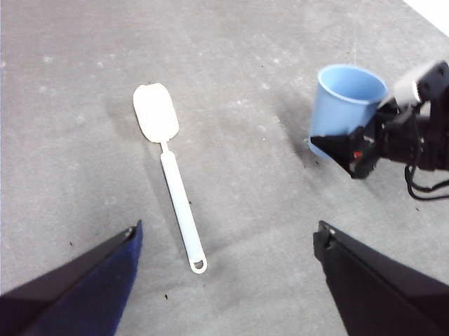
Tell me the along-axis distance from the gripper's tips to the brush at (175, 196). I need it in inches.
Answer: 9.9
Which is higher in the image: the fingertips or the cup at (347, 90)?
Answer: The cup at (347, 90).
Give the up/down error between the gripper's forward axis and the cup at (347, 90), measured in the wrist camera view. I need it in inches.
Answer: 0.8 up
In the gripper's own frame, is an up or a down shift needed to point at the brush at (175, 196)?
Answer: down
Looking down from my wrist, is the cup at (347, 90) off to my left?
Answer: No.
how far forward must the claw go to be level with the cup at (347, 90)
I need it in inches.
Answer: 12.5
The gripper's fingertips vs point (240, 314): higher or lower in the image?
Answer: Higher.
